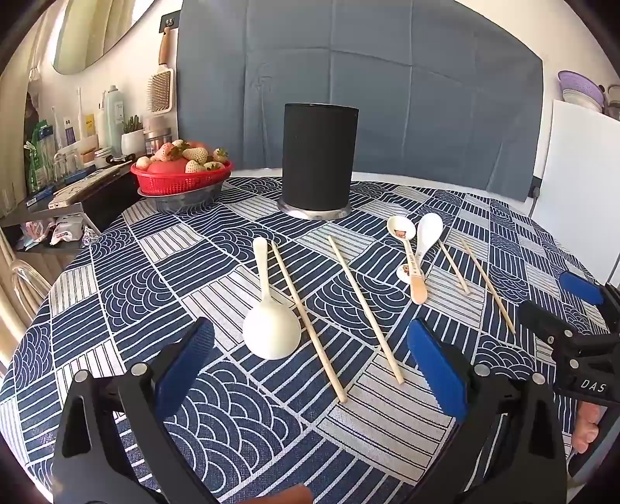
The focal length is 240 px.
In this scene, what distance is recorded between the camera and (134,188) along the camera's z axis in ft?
1.178

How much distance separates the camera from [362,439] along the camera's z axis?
0.102 m

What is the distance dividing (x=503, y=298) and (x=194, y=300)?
1.067 feet

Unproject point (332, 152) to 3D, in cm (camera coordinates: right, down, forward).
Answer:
(3.1, -13.0, 29.3)

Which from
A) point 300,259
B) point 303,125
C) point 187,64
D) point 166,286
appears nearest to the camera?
point 166,286

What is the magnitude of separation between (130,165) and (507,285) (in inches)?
27.90

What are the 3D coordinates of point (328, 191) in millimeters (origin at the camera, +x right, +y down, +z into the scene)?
(27, -83, 322)

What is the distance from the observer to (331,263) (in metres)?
0.246

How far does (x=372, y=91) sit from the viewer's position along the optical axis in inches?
18.04

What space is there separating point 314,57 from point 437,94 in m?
0.325

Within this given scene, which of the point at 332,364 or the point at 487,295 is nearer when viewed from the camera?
the point at 332,364

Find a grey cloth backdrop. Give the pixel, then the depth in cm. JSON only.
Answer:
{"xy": [348, 77], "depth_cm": 44.0}

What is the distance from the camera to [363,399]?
0.410 feet

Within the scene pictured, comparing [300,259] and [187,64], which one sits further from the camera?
[187,64]

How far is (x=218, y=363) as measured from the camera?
14.0cm

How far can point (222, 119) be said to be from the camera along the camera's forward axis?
1.589ft

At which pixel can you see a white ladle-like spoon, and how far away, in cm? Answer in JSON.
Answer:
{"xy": [271, 329], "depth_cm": 15.2}

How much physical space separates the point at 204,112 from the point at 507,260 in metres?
0.691

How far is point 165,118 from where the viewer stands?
0.450 meters

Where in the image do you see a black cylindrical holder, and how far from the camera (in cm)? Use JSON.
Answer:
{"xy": [319, 159], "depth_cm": 29.5}

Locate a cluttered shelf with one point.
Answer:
(70,185)
